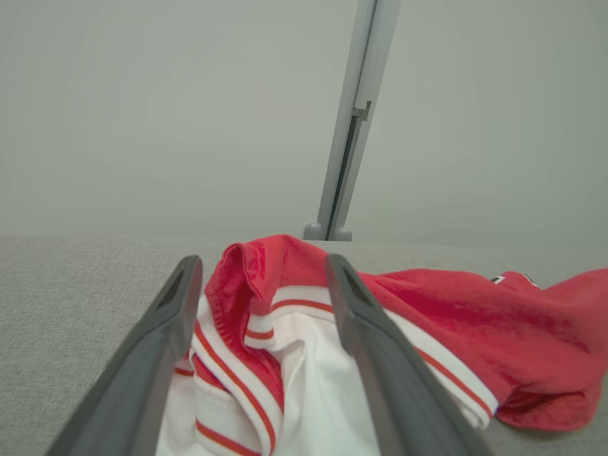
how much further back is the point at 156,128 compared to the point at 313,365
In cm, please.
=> 42
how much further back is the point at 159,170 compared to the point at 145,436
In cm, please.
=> 55
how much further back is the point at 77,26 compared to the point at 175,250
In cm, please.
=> 15
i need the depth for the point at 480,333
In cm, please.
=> 18
